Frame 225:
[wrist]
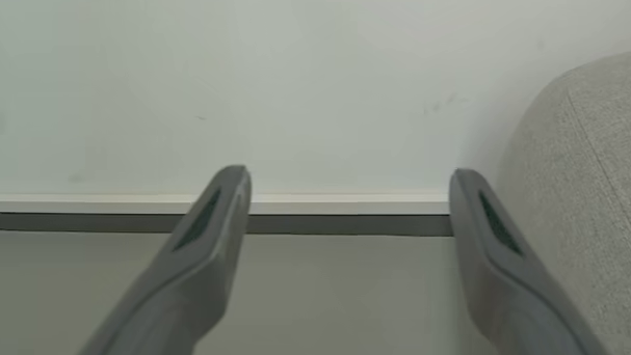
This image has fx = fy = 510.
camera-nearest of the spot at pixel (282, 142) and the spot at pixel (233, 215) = spot at pixel (233, 215)
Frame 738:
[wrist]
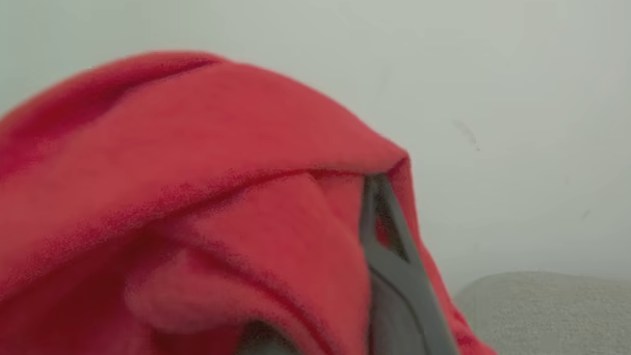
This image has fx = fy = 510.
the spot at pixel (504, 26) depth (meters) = 0.529
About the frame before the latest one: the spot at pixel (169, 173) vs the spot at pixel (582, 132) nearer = spot at pixel (582, 132)
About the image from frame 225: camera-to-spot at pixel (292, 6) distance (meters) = 0.520
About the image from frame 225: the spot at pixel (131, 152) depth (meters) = 0.681
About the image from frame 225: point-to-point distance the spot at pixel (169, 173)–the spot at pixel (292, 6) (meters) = 0.302
